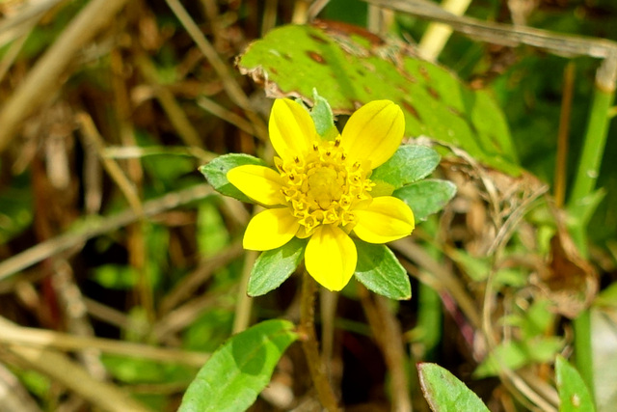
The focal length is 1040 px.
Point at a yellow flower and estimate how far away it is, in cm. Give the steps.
Position in the image: (325, 188)
Opposite edges: (306, 265), (373, 101)
Apparent span = sqrt((373 - 306)^2 + (265 - 101)^2) = 177 px
Actual span ≈ 2.0 cm
Depth = focal length * actual span / apparent span = 1040 * 2.0 / 177 = 11.8 cm
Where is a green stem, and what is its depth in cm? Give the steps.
Position in the image: (585, 209)
Opposite edges: (591, 392), (605, 62)
Apparent span = sqrt((605 - 591)^2 + (392 - 62)^2) = 330 px
Actual span ≈ 4.7 cm
Depth = focal length * actual span / apparent span = 1040 * 4.7 / 330 = 14.8 cm
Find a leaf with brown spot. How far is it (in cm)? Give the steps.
Position in the image: (381, 78)
Opposite edges: (255, 41), (510, 136)
Apparent span = sqrt((510 - 255)^2 + (136 - 41)^2) = 272 px
Actual span ≈ 3.7 cm
Depth = focal length * actual span / apparent span = 1040 * 3.7 / 272 = 14.1 cm
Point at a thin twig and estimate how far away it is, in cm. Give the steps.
Position in the image: (563, 135)
Opposite edges: (557, 206), (571, 62)
Apparent span = sqrt((571 - 557)^2 + (206 - 62)^2) = 145 px
Actual span ≈ 2.4 cm
Depth = focal length * actual span / apparent span = 1040 * 2.4 / 145 = 17.2 cm
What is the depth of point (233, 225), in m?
0.179
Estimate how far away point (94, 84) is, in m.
0.192
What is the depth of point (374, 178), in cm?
11.9
